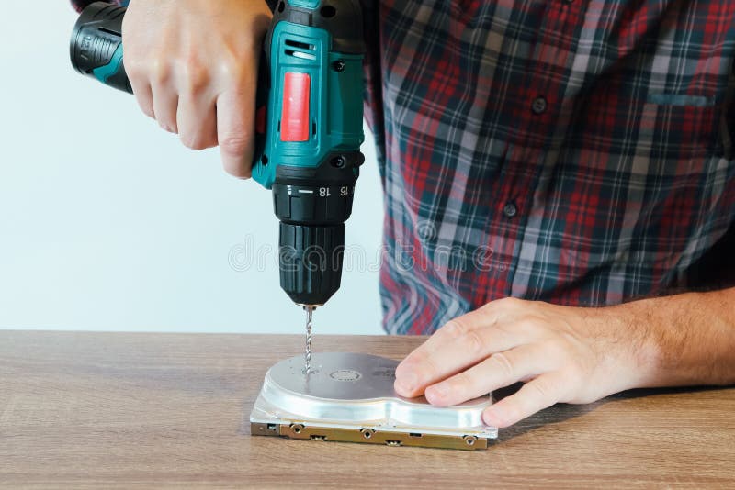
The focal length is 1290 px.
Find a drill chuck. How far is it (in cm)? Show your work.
Pixel: (310, 261)
Edge pixels: (309, 305), (312, 226)
Span in pixels = √((312 − 309)² + (305 − 226)²) = 79 px
Real span ≈ 4.7 cm
Distance = focal length × real span ÷ span in pixels = 1290 × 4.7 ÷ 79 = 76.7 cm
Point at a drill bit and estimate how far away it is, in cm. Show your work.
Pixel: (308, 339)
Edge pixels: (307, 374), (309, 306)
Span in pixels = √((309 − 307)² + (374 − 306)²) = 68 px
Real span ≈ 4.2 cm
Distance = focal length × real span ÷ span in pixels = 1290 × 4.2 ÷ 68 = 79.7 cm
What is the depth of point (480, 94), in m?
0.96
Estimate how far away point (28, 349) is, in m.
0.88
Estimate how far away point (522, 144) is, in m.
0.96
